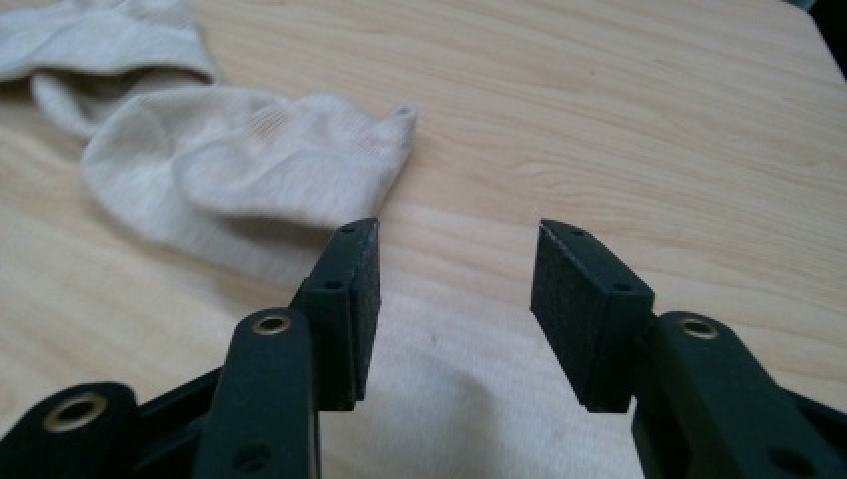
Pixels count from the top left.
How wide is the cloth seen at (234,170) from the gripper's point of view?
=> 10 cm.
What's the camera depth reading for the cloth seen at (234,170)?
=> 13 cm.
